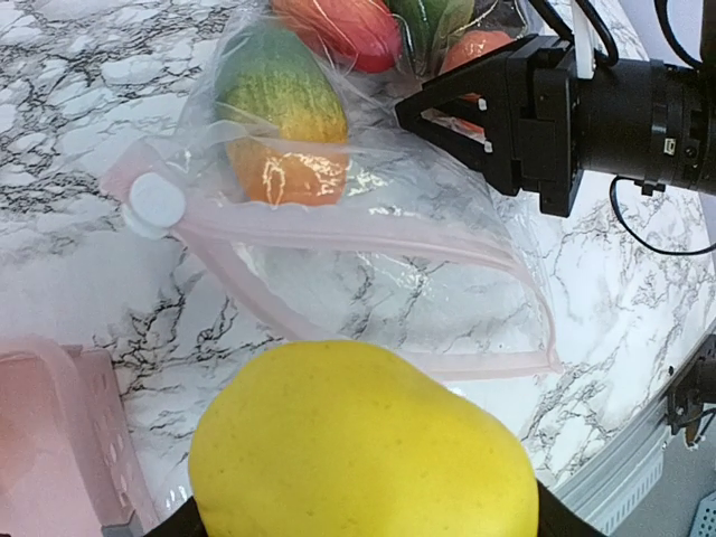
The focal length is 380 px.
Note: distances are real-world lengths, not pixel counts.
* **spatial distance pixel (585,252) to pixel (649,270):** 131 mm
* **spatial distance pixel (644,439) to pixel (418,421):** 425 mm
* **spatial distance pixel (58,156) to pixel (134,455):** 167 mm
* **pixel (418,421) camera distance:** 60 mm
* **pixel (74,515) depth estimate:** 135 mm
